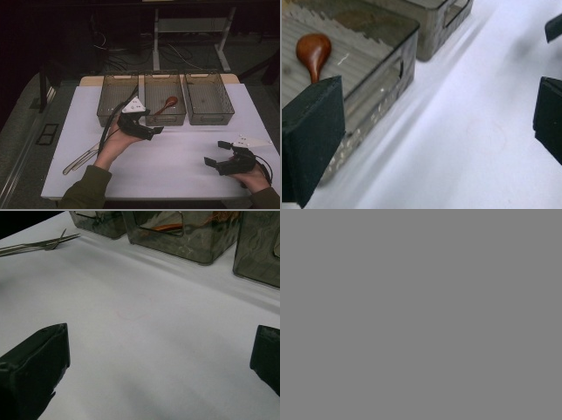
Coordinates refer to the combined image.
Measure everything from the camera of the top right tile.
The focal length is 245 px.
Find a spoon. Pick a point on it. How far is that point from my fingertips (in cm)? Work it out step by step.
Where the fingertips would meet: pixel (438, 90), depth ≈ 11.4 cm
Spoon: pixel (313, 54), depth ≈ 28.4 cm
Ahead = object depth - fingertip depth = 28.4 - 11.4 = 17.0 cm
Right of the fingertips ≈ -13.1 cm
Down from the fingertips ≈ -3.1 cm
Distance = √(ahead² + right² + down²) = √(17.0² + (-13.1)² + (-3.1)²) = 21.7 cm
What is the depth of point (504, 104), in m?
0.274
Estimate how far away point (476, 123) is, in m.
0.256
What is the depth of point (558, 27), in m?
0.277
